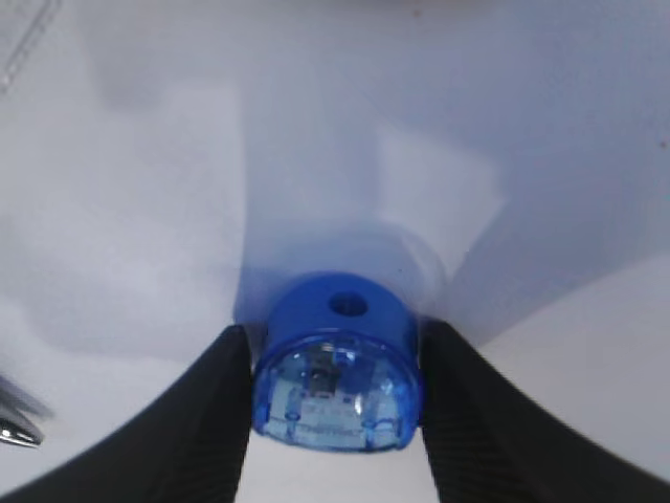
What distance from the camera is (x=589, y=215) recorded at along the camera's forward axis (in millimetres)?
101

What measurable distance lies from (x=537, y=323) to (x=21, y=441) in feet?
0.438

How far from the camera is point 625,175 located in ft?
0.315

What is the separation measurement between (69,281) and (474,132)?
0.092 m

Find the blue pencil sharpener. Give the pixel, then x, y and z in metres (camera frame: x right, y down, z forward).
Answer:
(337, 371), at (0.000, 0.028, 0.102)

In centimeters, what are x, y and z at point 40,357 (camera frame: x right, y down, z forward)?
(-7.4, 3.1, 12.9)

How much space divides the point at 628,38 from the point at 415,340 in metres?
0.068

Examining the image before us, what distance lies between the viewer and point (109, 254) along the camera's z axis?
0.110 meters

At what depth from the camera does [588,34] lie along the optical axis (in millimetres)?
83

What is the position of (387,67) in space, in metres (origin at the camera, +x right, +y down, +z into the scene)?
(0.009, -0.028, 0.087)

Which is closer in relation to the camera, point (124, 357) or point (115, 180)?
point (115, 180)

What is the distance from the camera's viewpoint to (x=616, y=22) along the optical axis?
82 millimetres

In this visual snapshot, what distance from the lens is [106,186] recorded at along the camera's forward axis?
0.101 metres

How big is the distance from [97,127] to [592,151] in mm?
90

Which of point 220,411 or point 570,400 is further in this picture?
point 570,400

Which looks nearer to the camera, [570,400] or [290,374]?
[290,374]

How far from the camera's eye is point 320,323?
0.327 feet

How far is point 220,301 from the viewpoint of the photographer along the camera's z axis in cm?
11.7
